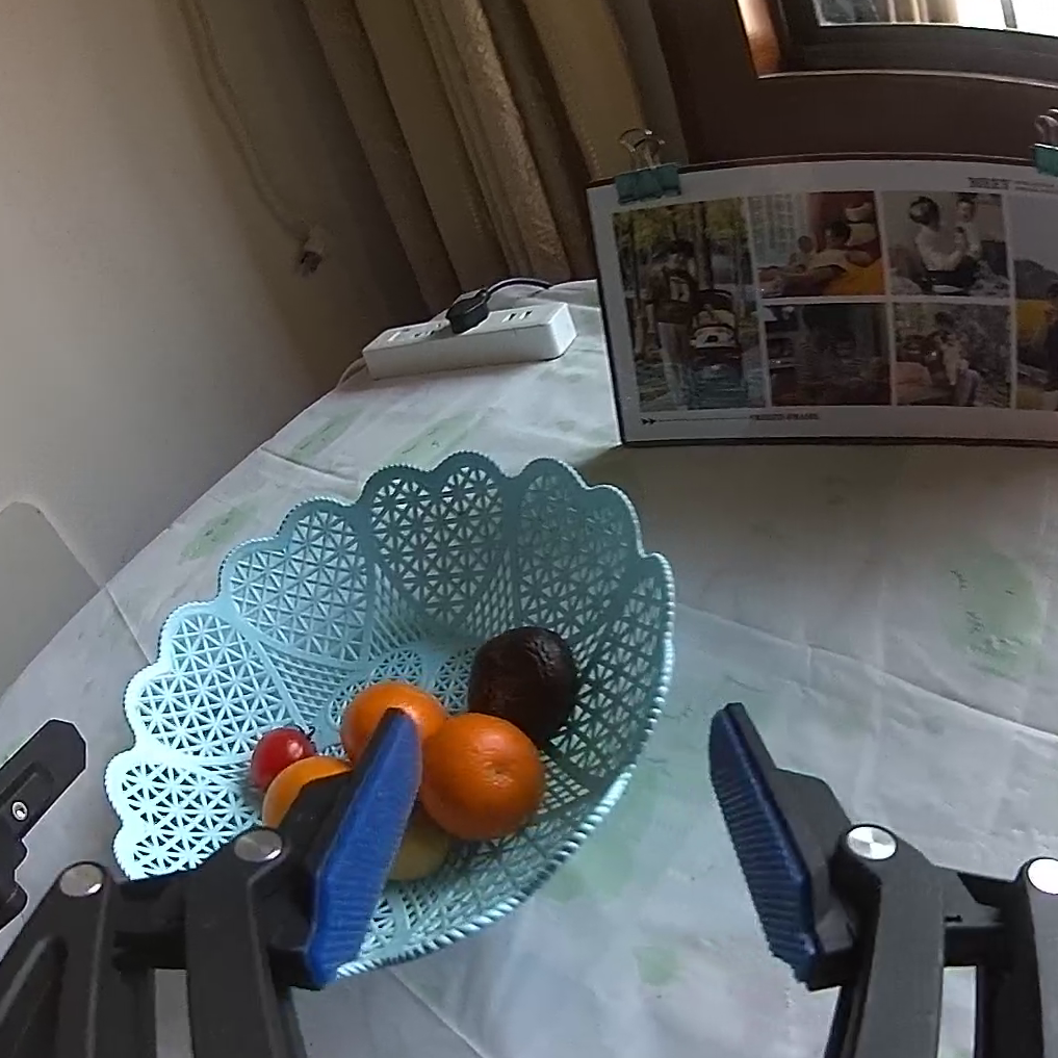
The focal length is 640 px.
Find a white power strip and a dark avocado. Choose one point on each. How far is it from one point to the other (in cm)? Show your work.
White power strip: at (472, 338), depth ~ 47.0 cm
Dark avocado: at (524, 681), depth ~ 20.6 cm
Offset across the image ~ 21.5 cm
Depth offset = 47.0 - 20.6 = 26.4 cm
Distance = sqrt(offset across the image**2 + depth offset**2) = sqrt(21.5**2 + 26.4**2) = 34.0 cm
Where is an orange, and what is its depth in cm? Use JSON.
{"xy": [483, 772], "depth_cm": 17.4}
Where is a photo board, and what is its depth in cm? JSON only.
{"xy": [873, 307], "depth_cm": 26.2}
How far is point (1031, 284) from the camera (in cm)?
22.4
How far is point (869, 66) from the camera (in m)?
0.52
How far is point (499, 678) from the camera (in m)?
0.21
